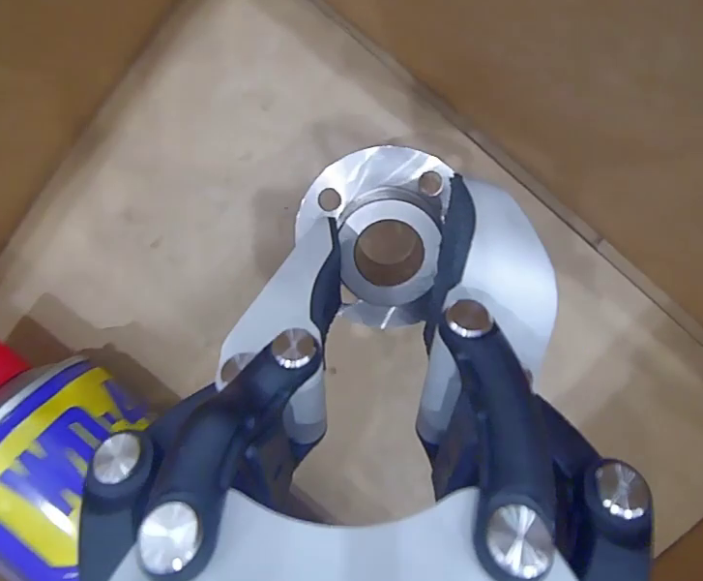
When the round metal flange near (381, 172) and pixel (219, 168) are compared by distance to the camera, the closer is the round metal flange near (381, 172).
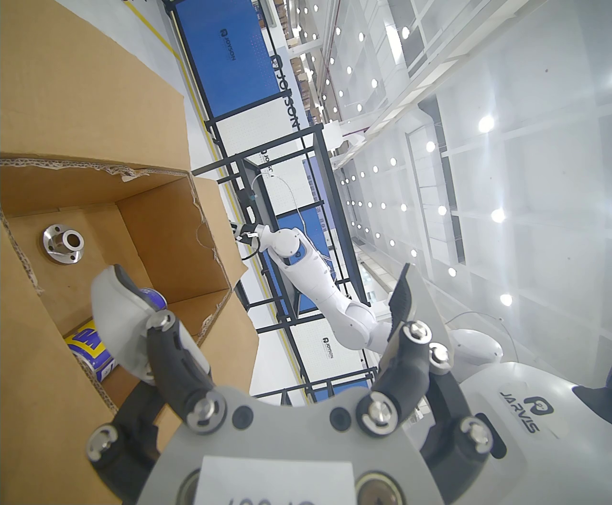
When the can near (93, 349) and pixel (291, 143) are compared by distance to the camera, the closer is the can near (93, 349).
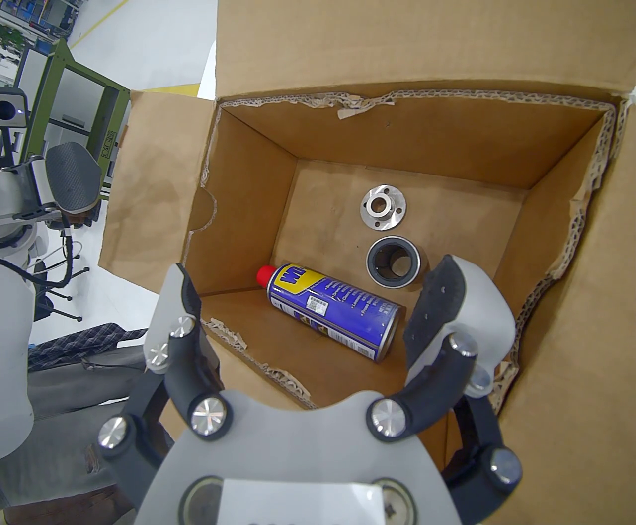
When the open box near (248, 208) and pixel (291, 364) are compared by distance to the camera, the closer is pixel (291, 364).
